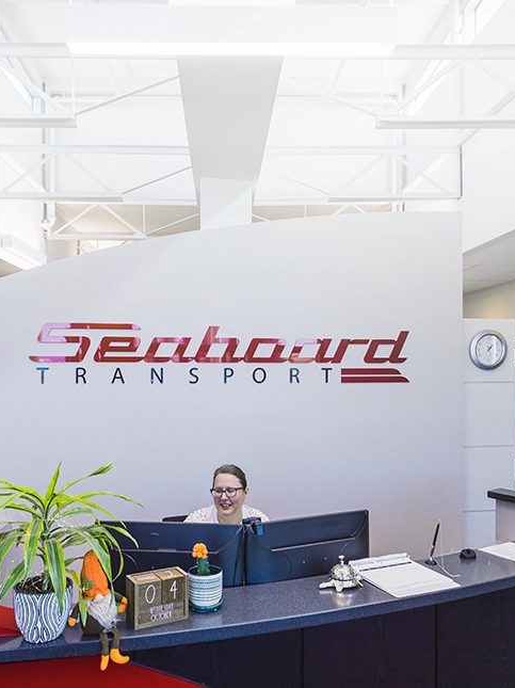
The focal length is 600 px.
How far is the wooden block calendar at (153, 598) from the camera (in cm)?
183.7
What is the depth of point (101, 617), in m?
1.736
